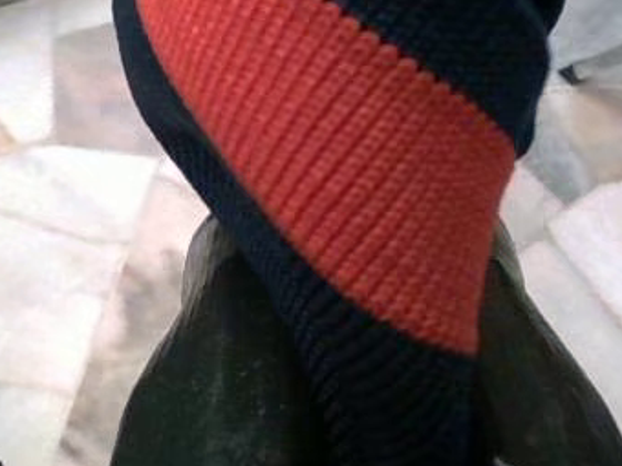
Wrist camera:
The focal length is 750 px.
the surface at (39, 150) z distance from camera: 955 millimetres.
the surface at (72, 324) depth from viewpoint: 835 millimetres.
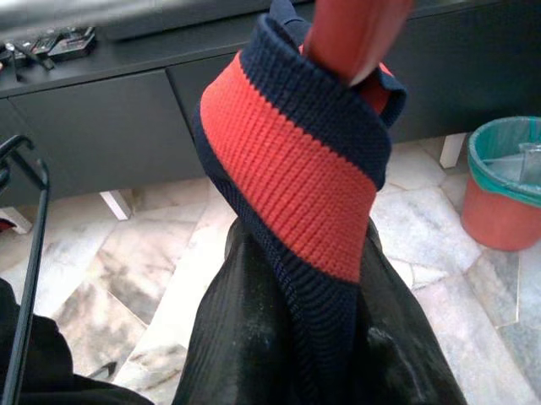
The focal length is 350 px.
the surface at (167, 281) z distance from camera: 995 millimetres.
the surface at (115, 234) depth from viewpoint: 1156 millimetres.
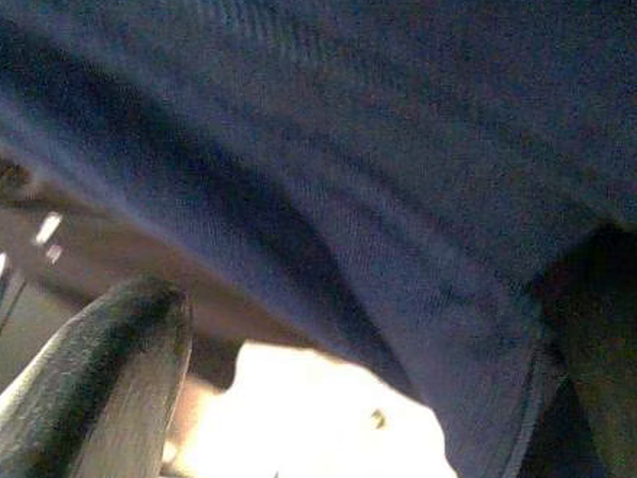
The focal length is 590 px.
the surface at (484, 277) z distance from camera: 90 millimetres.
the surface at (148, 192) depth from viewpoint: 91 millimetres.
